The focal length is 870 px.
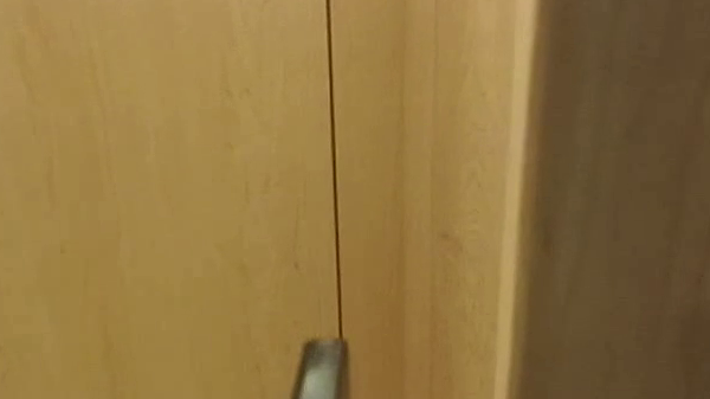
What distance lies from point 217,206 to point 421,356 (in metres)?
0.268

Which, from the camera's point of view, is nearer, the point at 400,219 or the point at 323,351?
the point at 323,351

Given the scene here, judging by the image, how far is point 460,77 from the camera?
2.385 feet

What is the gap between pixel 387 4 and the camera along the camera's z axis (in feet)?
2.590

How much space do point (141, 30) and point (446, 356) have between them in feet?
1.313

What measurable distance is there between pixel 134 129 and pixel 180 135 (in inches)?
1.48

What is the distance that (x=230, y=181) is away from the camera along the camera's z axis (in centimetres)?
77.8

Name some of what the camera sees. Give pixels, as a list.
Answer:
- door (645, 217)

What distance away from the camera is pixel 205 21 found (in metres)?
0.727

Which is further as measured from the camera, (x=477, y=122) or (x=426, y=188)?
(x=426, y=188)

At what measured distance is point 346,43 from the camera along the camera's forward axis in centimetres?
78.4

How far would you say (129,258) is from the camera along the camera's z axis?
2.493 feet

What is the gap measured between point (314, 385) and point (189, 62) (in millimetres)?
625

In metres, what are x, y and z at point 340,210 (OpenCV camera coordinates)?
(-0.013, 0.011, 0.834)

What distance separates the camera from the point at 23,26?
673 millimetres

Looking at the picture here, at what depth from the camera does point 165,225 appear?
2.508 ft

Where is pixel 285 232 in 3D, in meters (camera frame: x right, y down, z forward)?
(-0.063, 0.032, 0.816)
